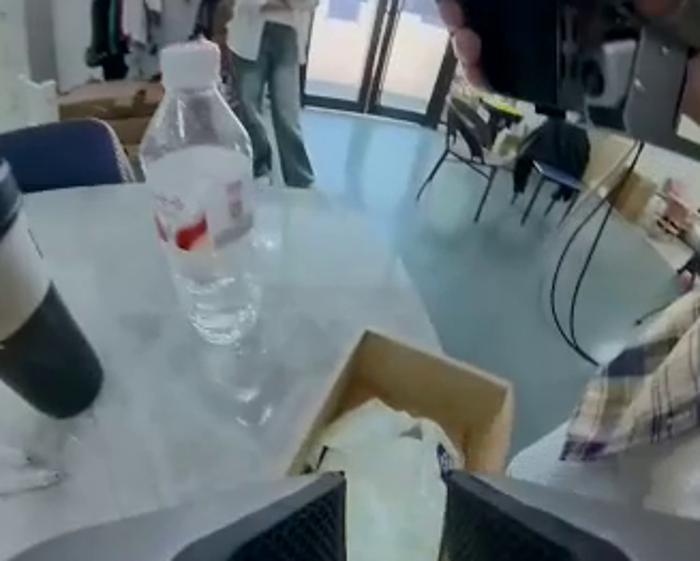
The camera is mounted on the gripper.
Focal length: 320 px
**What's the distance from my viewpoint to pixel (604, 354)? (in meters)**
1.323 m.

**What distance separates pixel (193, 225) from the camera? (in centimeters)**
22.5 cm.

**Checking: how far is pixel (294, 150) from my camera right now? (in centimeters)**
196.0 cm.

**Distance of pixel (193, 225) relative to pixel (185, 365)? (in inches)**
5.7 in.

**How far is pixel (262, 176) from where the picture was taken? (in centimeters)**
216.7 cm.

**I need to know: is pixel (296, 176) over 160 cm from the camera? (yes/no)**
Yes.

